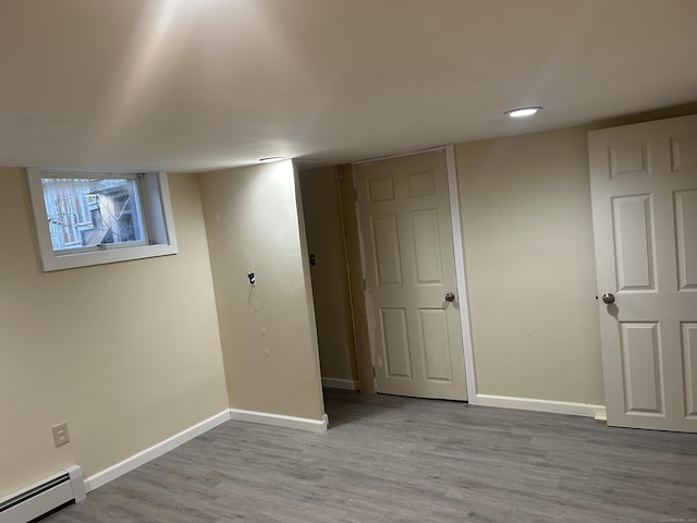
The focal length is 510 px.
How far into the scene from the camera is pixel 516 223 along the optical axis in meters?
3.57

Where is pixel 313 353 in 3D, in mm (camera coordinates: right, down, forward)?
(-251, 653, 3650)

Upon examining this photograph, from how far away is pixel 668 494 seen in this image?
2508 millimetres

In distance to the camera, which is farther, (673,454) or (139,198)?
(139,198)

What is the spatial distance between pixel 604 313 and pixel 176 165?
2.87 m

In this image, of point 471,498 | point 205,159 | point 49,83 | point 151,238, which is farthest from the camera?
point 151,238

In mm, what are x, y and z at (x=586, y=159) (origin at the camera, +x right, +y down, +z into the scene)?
(1520, -650, 3285)

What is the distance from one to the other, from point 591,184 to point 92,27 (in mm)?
2920

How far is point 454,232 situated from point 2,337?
2906mm

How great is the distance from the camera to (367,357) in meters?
4.39

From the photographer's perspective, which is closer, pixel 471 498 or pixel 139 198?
pixel 471 498

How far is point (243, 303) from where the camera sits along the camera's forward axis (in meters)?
3.91

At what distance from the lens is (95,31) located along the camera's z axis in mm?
1103

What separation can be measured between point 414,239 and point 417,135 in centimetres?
107

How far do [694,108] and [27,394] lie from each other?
4.13 meters

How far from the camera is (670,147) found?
116 inches

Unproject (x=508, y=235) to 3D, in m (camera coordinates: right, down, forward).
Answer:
(1.12, -0.18, 3.61)

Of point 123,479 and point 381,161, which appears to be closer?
point 123,479

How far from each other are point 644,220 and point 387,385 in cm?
230

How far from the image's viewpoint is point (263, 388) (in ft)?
12.9

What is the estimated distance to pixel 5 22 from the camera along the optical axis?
3.29 feet

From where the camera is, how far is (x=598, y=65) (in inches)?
71.7

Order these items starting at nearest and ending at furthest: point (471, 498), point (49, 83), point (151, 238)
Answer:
point (49, 83), point (471, 498), point (151, 238)
